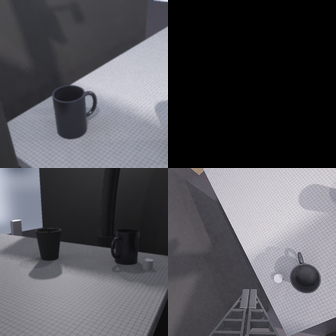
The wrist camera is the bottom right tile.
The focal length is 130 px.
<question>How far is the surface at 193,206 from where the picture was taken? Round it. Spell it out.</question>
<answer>One hundred ten centimetres.</answer>
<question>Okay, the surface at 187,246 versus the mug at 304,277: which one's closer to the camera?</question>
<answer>The mug at 304,277.</answer>
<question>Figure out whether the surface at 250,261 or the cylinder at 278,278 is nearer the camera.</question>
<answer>The cylinder at 278,278.</answer>
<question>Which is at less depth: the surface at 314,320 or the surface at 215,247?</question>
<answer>The surface at 314,320.</answer>
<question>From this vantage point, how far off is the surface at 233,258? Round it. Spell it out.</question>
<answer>One hundred eighteen centimetres.</answer>
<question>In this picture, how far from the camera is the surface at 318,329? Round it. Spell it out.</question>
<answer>One hundred two centimetres.</answer>
